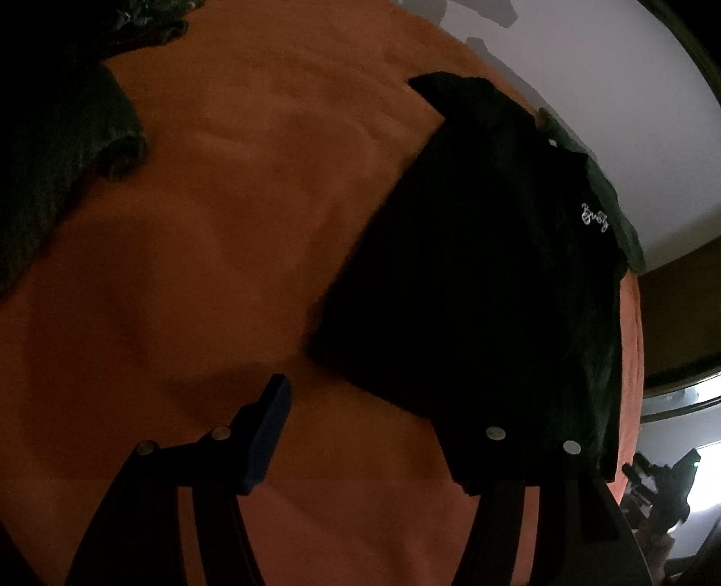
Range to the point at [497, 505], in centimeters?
From where the picture was taken, the point at [497, 505] is about 5.3 centimeters away.
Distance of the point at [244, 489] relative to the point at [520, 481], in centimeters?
The direct distance between the point at [520, 481] and the point at [244, 489] works out to 8.0 centimeters.
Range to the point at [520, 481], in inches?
Looking through the camera, the point at [520, 481] is about 2.3 inches away.
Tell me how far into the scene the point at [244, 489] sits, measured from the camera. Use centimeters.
The distance from the camera to the point at [244, 489] is 6.4 centimeters.
